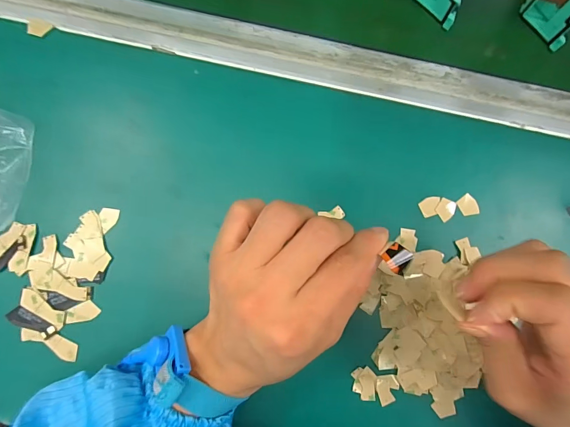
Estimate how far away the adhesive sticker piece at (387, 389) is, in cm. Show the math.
Edges: (387, 374), (387, 405)
True size ≈ 2.4 cm
Size in pixels = 405 - 374 = 31 px
Focal length ≈ 350 px
Depth = focal length · true size / size in pixels = 350 · 2.4 / 31 = 27.1 cm
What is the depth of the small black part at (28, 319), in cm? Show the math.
Edges: (10, 311), (53, 335)
True size ≈ 3.6 cm
Size in pixels = √((53 - 10)² + (335 - 311)²) = 49 px
Depth = focal length · true size / size in pixels = 350 · 3.6 / 49 = 25.7 cm
